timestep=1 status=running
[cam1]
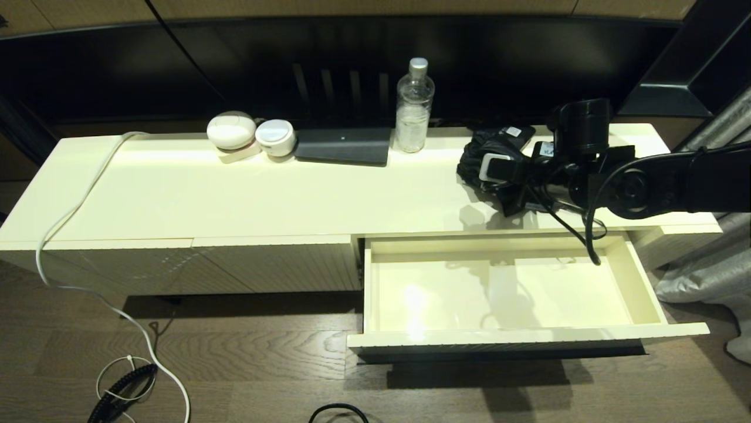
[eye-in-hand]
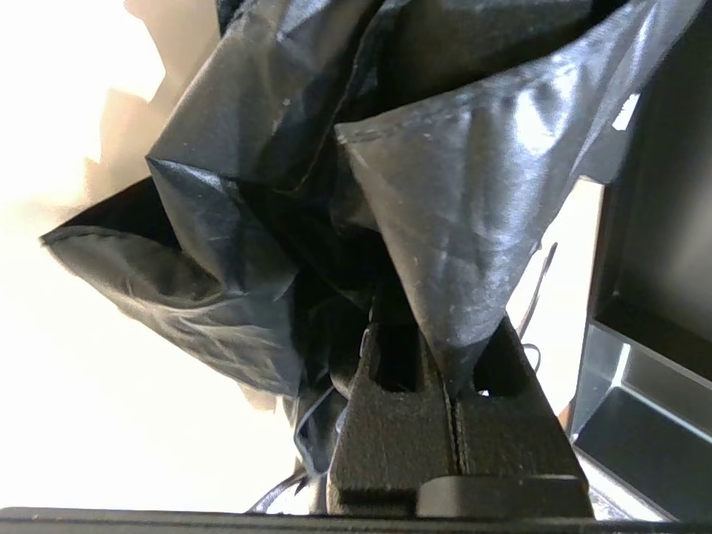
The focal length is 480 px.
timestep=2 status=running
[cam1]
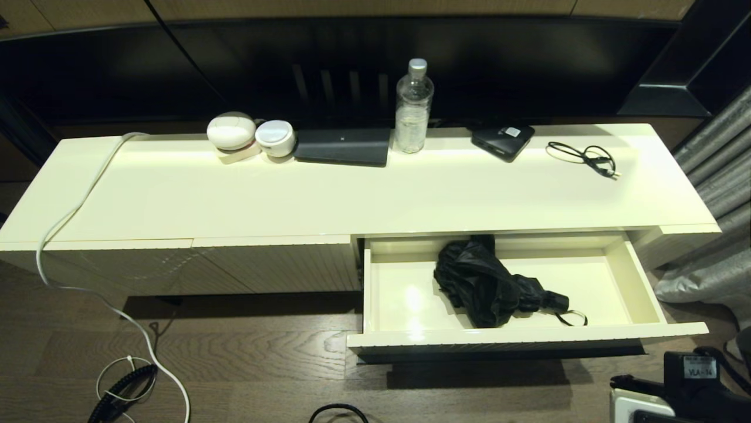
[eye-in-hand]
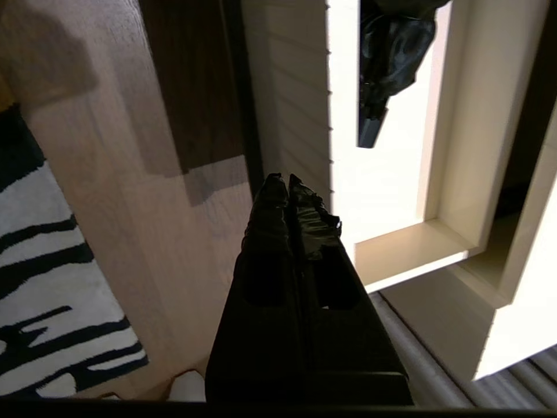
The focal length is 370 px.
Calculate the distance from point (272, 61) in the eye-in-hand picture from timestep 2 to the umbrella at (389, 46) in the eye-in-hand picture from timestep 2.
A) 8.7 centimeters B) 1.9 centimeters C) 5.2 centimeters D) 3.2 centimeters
A)

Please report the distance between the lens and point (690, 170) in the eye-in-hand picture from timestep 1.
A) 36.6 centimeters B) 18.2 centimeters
A)

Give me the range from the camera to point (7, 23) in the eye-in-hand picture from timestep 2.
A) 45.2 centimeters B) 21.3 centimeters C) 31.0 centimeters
A)

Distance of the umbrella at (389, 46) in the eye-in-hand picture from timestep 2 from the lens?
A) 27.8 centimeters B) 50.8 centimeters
A)

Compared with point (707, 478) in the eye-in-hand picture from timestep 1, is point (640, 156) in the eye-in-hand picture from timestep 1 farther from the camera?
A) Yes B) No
B)

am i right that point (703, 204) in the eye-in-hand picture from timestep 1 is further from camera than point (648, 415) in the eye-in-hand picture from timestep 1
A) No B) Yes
A)

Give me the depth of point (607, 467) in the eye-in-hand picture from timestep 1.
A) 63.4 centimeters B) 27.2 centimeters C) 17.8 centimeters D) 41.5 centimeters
A)

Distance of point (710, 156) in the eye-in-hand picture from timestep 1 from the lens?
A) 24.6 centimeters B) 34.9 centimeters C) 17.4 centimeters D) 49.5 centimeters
B)

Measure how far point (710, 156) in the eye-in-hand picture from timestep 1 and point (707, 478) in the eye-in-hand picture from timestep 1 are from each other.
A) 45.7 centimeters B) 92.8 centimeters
A)

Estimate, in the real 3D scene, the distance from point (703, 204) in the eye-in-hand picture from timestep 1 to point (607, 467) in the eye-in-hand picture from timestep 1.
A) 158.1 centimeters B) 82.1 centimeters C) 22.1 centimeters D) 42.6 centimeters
D)

